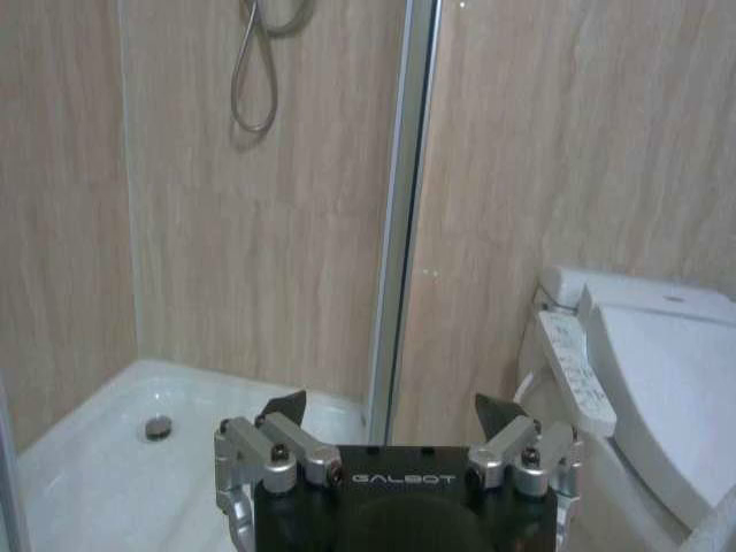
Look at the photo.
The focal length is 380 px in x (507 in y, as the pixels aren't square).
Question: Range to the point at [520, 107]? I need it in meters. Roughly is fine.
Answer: ~1.03m

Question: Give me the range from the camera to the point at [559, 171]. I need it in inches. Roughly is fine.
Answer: ~42in

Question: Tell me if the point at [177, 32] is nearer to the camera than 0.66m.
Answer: no

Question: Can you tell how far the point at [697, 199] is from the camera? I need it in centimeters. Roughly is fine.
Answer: ~106cm

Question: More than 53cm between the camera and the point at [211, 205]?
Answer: yes

